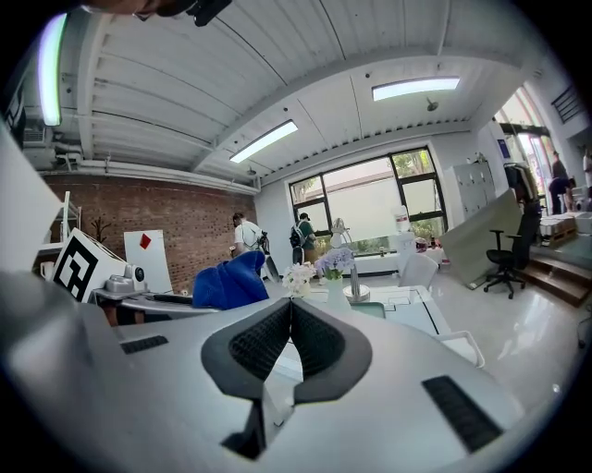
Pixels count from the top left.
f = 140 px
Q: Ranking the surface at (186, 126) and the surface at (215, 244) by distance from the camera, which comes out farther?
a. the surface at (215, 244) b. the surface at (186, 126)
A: a. the surface at (215, 244)
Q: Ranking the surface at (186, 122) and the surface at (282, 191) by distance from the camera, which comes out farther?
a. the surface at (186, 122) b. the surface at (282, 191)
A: b. the surface at (282, 191)
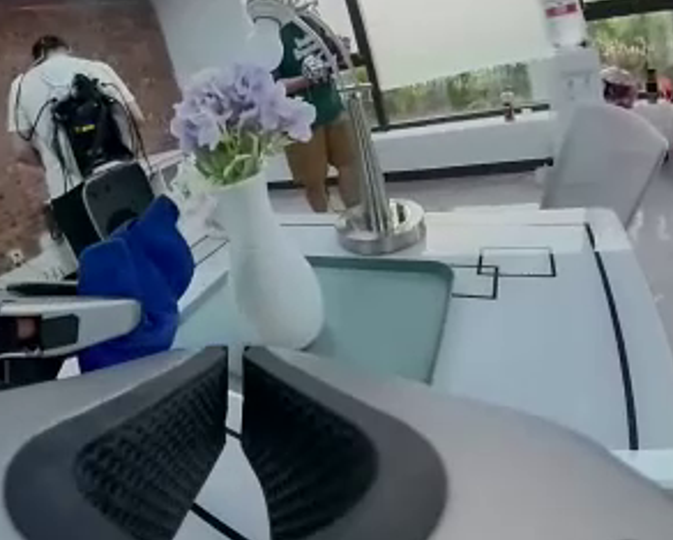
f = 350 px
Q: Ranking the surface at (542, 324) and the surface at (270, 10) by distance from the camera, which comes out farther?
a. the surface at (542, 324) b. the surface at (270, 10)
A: a. the surface at (542, 324)
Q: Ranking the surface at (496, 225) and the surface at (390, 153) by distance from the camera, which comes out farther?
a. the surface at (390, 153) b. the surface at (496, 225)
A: a. the surface at (390, 153)
